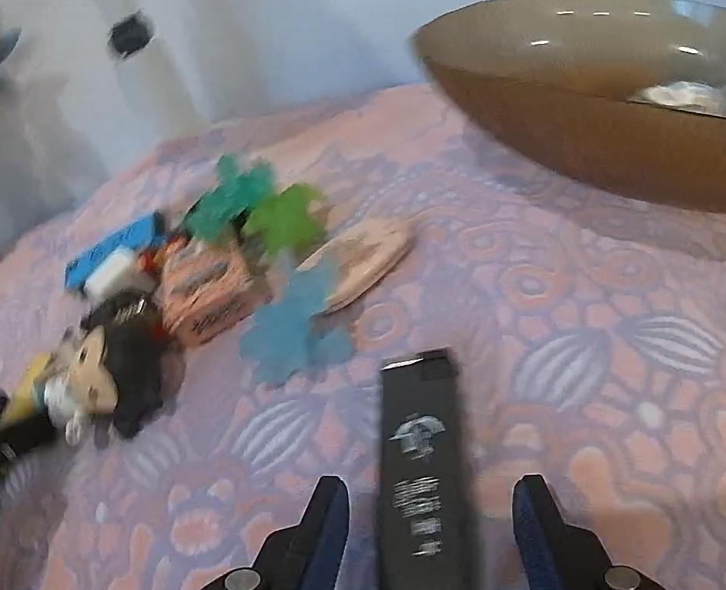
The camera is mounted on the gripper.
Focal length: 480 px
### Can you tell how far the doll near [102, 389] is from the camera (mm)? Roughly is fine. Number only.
162

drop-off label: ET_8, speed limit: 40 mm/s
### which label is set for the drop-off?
the drop-off label is ET_8.

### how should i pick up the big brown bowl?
gently by the rim, keeping it level

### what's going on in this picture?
a gripper is reaching over a pink and purple patterned cloth with a black object between its fingers, a pile of small colorful toys and trinkets to the left, and a brown bowl at the back right.

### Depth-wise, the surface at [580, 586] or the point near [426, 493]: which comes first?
surface at [580, 586]

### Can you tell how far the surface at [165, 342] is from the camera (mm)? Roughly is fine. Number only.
198

